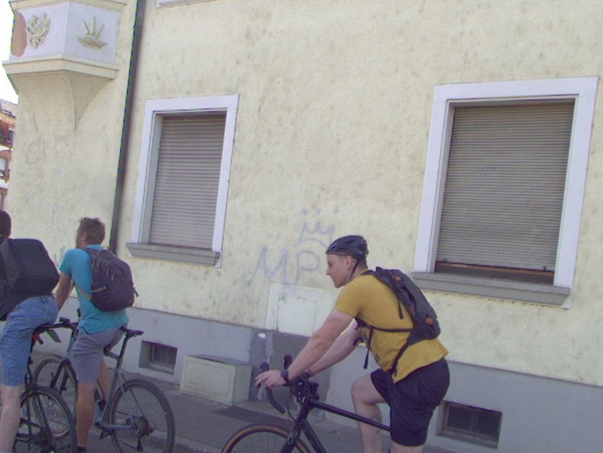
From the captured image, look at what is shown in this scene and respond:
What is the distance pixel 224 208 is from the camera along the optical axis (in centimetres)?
814

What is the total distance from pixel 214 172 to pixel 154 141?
1.04 meters

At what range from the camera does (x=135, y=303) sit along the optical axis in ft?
16.4

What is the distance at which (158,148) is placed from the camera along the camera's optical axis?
29.3 feet

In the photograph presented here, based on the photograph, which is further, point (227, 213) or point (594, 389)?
point (227, 213)

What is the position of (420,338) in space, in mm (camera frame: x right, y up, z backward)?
(641, -583, -3528)

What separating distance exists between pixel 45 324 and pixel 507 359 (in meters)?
4.40

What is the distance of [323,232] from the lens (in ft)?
24.6

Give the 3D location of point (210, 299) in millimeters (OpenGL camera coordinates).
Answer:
(-1159, -885, -8082)

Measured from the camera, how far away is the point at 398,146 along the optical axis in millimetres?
7191

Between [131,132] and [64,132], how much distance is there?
4.44 ft

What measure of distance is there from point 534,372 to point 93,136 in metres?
6.62

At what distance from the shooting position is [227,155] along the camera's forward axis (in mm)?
8207

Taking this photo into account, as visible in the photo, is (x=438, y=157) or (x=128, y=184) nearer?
(x=438, y=157)

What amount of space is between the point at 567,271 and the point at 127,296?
4062 mm

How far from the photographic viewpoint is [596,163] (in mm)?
6299

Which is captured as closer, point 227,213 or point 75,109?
point 227,213

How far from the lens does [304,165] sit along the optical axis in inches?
303

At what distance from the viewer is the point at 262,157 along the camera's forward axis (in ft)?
26.1

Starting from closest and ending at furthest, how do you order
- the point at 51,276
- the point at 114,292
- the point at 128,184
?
1. the point at 51,276
2. the point at 114,292
3. the point at 128,184

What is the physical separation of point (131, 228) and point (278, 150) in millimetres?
2453

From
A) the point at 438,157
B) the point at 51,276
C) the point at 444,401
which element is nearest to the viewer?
the point at 444,401

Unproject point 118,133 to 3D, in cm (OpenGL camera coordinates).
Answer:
(-259, 125, -917)
